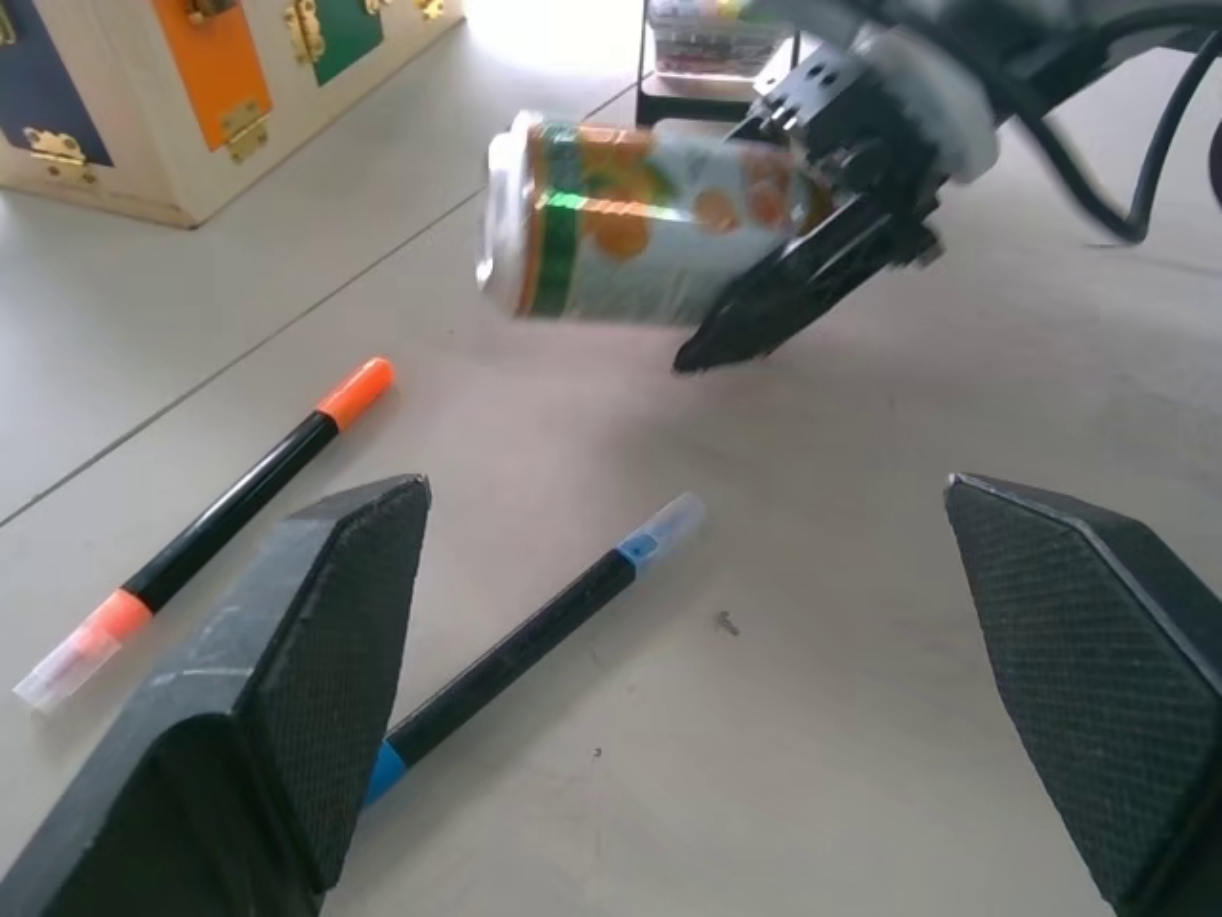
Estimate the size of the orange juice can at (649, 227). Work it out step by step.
Physical size ≈ 9.1 cm
Edge pixels: (485, 210), (785, 242)
Apparent size = √((785 - 485)² + (242 - 210)²) = 302 px
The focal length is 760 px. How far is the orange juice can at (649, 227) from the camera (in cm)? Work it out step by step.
Distance = focal length · physical size / apparent size = 760 · 9.1 / 302 = 22.9 cm
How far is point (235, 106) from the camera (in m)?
0.338
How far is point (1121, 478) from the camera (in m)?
0.255
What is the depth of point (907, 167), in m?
0.218
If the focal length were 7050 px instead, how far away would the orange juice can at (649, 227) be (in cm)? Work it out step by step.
Distance = focal length · physical size / apparent size = 7050 · 9.1 / 302 = 212.4 cm
